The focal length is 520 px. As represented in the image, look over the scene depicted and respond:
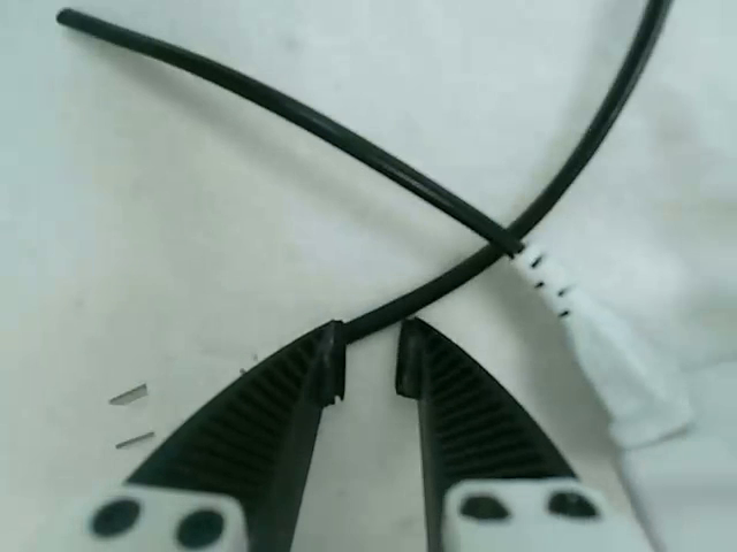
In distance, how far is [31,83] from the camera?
0.146 m

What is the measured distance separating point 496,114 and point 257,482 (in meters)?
0.095

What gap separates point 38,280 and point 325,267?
0.092 metres

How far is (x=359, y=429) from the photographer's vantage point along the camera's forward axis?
0.464 feet

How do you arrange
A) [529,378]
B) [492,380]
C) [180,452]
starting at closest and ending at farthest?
1. [180,452]
2. [492,380]
3. [529,378]

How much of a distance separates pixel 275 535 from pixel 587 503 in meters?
0.051

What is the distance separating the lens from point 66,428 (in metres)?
0.164

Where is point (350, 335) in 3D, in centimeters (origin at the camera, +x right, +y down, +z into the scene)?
(-0.7, 1.5, 13.4)

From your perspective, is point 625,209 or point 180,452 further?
point 625,209

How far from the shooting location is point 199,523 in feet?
0.244

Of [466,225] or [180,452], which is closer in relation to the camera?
[180,452]

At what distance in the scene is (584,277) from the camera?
0.124 m

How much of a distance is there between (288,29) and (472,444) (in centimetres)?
10.6

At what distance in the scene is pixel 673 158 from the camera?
0.117 m

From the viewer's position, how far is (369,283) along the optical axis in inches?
5.25

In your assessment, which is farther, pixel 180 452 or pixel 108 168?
pixel 108 168

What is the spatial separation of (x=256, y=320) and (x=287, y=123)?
0.053 metres

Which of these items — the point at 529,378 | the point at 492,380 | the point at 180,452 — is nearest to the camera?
the point at 180,452

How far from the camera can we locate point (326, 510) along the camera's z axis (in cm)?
14.7

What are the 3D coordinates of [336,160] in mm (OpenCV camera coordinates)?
(-10, -29, 130)

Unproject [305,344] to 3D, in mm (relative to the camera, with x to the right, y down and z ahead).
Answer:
(-17, 16, 123)

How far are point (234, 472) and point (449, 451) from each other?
0.121 feet

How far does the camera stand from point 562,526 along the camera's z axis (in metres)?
0.075
